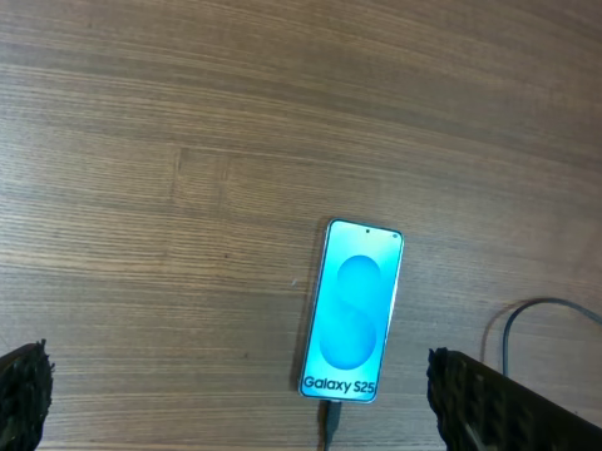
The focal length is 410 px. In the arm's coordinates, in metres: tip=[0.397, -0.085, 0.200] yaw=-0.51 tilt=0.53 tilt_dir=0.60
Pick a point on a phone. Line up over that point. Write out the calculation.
Phone: pixel (363, 251)
Spot straight below the gripper: (174, 274)
Gap right in the image ≈ 0.152 m
Gap up in the image ≈ 0.017 m
Image right, in the arm's axes = (cos(yaw), sin(yaw)) = (cos(-0.51), sin(-0.51)) = (0.873, -0.488)
Image up, in the arm's axes = (-sin(yaw), cos(yaw)) = (0.488, 0.873)
Move = gap right × image right + gap up × image up = 0.152 × (0.873, -0.488) + 0.017 × (0.488, 0.873) = (0.141, -0.059) m
New position = tip + move = (0.397, -0.085) + (0.141, -0.059) = (0.538, -0.144) m
Distance to move = √(0.141² + (-0.059)²) = 0.153 m
Lined up before the move (within 0.02 m)? 0.153 ≥ 0.02, so no
